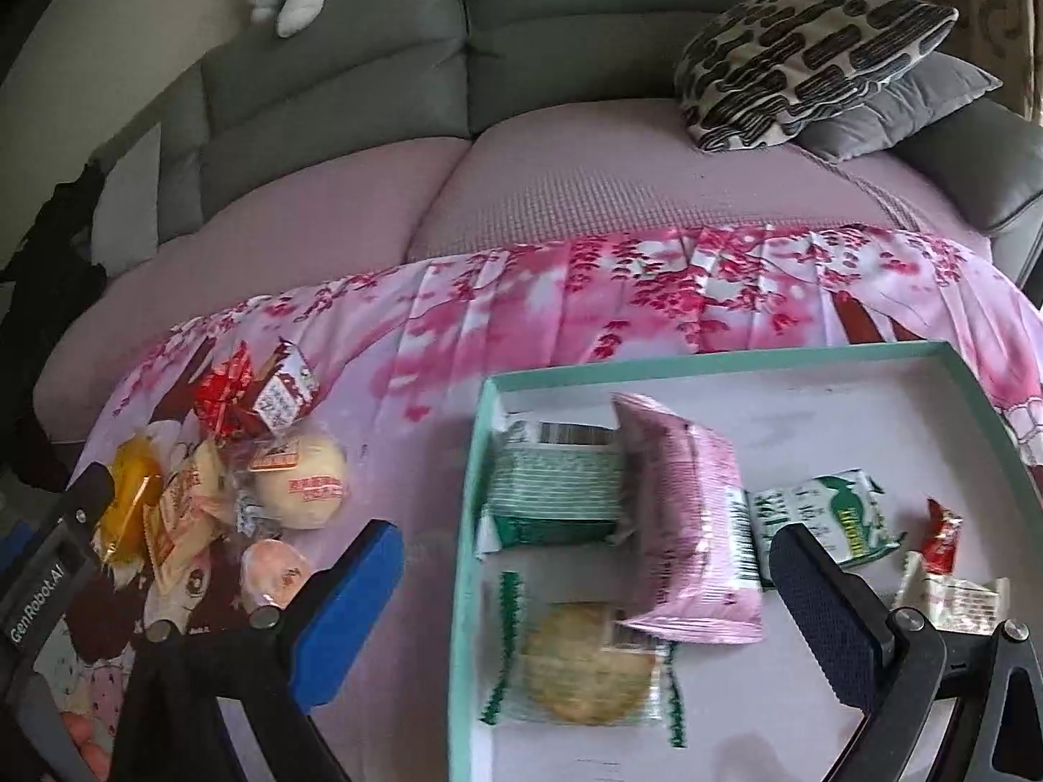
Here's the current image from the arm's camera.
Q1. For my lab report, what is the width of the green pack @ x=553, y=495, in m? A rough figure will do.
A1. Approximately 0.06 m.

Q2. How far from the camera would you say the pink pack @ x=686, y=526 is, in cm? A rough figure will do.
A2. About 15 cm.

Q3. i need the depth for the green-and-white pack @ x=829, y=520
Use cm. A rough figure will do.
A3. The depth is 16 cm.

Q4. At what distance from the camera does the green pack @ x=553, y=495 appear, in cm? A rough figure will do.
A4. The green pack @ x=553, y=495 sits about 18 cm away.

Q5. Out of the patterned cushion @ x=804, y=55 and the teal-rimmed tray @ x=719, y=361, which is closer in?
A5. the teal-rimmed tray

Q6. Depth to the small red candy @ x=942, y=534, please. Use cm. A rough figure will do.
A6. Depth: 15 cm.

